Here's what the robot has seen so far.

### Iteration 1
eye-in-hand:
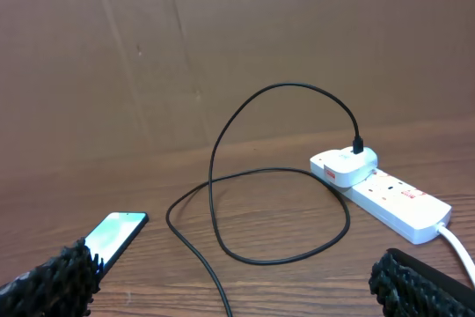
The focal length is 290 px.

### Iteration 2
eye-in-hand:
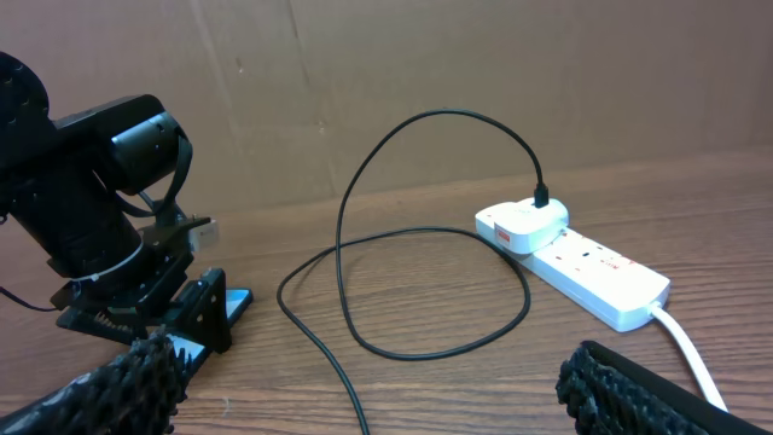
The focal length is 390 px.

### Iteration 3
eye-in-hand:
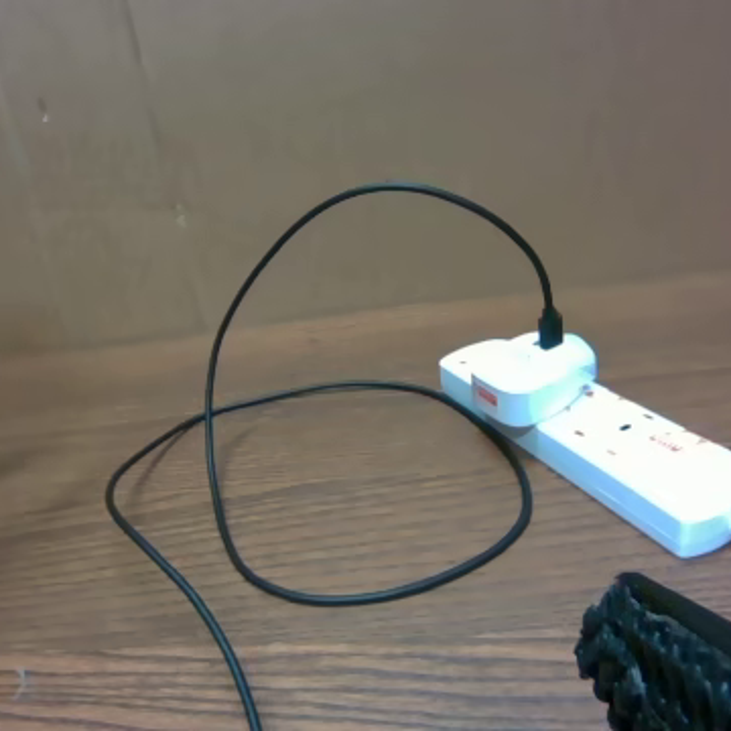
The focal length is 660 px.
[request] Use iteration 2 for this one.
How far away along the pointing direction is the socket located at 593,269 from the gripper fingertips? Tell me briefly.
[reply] 21.9 centimeters from the fingertips.
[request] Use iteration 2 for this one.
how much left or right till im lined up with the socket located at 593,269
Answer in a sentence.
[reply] It's 18.2 centimeters right.
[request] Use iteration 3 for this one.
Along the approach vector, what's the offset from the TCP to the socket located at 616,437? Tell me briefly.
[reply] About 23.3 centimeters.
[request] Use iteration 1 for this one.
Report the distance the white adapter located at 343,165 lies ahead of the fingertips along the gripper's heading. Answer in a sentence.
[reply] The white adapter located at 343,165 is 27.0 centimeters ahead.
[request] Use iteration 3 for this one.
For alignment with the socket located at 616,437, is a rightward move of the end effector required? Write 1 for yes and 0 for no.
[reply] 1
